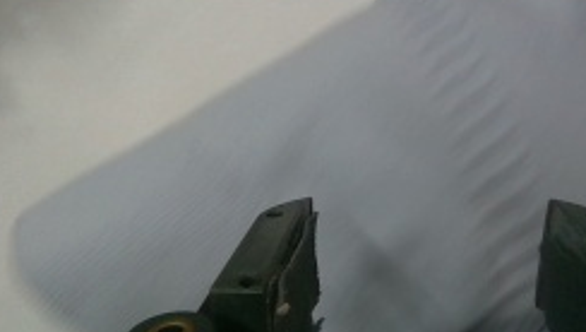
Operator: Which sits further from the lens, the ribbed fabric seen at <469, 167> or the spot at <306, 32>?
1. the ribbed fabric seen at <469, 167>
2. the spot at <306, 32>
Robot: 2
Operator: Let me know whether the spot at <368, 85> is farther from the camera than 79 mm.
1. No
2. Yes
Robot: 2
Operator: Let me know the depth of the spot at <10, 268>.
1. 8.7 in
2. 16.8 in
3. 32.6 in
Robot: 1
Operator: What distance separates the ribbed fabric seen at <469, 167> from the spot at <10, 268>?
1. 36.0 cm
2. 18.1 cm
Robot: 2
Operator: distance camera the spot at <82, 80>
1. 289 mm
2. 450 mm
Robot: 1
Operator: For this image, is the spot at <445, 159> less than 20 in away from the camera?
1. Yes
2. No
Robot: 1
